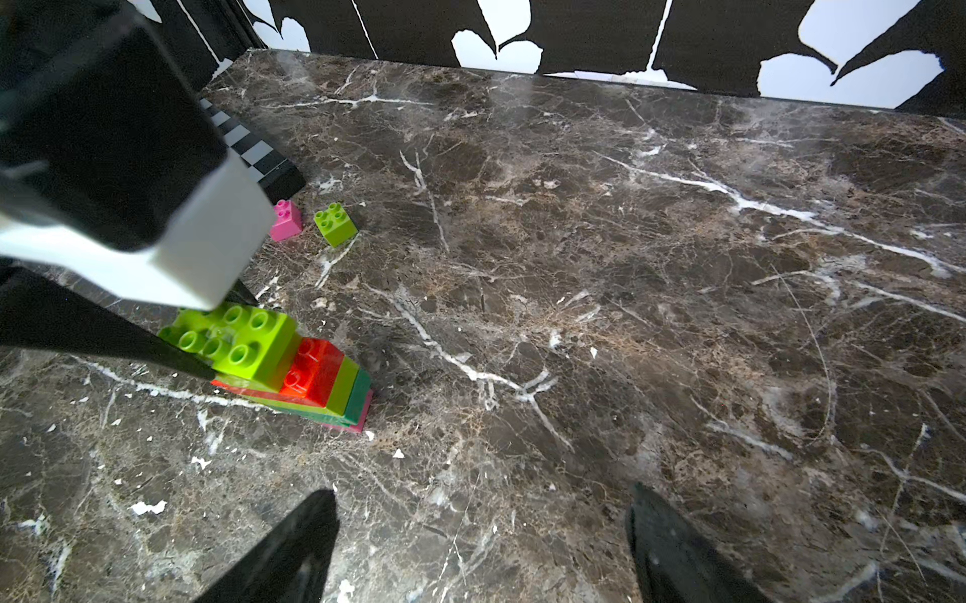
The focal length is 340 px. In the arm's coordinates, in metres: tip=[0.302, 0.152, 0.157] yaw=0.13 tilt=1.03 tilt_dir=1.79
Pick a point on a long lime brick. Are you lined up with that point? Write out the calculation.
Long lime brick: pixel (337, 403)
Where the gripper would land if it went straight down: (515, 521)
Offset right in the picture ≈ -0.099 m
Offset up in the picture ≈ 0.055 m
Picture right, in the arm's axes = (cos(yaw), sin(yaw)) = (cos(0.13), sin(0.13)) = (0.992, 0.130)
Picture up, in the arm's axes = (-sin(yaw), cos(yaw)) = (-0.130, 0.992)
Move = offset right * picture right + offset up * picture up = -0.099 * (0.992, 0.130) + 0.055 * (-0.130, 0.992) = (-0.105, 0.042) m
Goal = tip + move = (0.302, 0.152) + (-0.105, 0.042) = (0.197, 0.194) m
Length of the move = sqrt((-0.105)^2 + 0.042^2) = 0.113 m
Lined up (within 0.02 m)? 0.113 >= 0.02, so no
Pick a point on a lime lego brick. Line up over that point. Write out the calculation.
Lime lego brick: pixel (333, 222)
Where the gripper would land if it went straight down: (515, 521)
Offset right in the picture ≈ -0.173 m
Offset up in the picture ≈ 0.248 m
Picture right, in the arm's axes = (cos(yaw), sin(yaw)) = (cos(0.13), sin(0.13)) = (0.992, 0.130)
Picture up, in the arm's axes = (-sin(yaw), cos(yaw)) = (-0.130, 0.992)
Move = offset right * picture right + offset up * picture up = -0.173 * (0.992, 0.130) + 0.248 * (-0.130, 0.992) = (-0.204, 0.224) m
Goal = tip + move = (0.302, 0.152) + (-0.204, 0.224) = (0.098, 0.376) m
Length of the move = sqrt((-0.204)^2 + 0.224^2) = 0.303 m
Already lined up (within 0.02 m)? 0.303 >= 0.02, so no
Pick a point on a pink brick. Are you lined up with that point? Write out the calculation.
Pink brick: pixel (287, 227)
Where the gripper would land if it went straight down: (515, 521)
Offset right in the picture ≈ -0.235 m
Offset up in the picture ≈ 0.258 m
Picture right, in the arm's axes = (cos(yaw), sin(yaw)) = (cos(0.13), sin(0.13)) = (0.992, 0.130)
Picture up, in the arm's axes = (-sin(yaw), cos(yaw)) = (-0.130, 0.992)
Move = offset right * picture right + offset up * picture up = -0.235 * (0.992, 0.130) + 0.258 * (-0.130, 0.992) = (-0.267, 0.225) m
Goal = tip + move = (0.302, 0.152) + (-0.267, 0.225) = (0.035, 0.377) m
Length of the move = sqrt((-0.267)^2 + 0.225^2) = 0.349 m
Lined up (within 0.02 m)? 0.349 >= 0.02, so no
